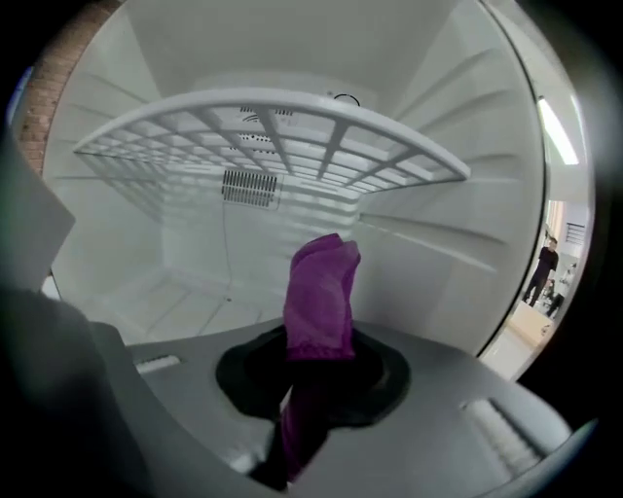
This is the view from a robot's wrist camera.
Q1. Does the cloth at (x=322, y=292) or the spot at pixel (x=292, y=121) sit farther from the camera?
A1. Between the cloth at (x=322, y=292) and the spot at pixel (x=292, y=121), the object deeper in the scene is the spot at pixel (x=292, y=121).

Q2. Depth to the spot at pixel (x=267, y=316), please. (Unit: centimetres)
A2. The image puts the spot at pixel (x=267, y=316) at a depth of 19.4 centimetres.

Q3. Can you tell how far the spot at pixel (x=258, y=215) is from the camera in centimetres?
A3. The distance between the camera and the spot at pixel (x=258, y=215) comes out to 20.8 centimetres.

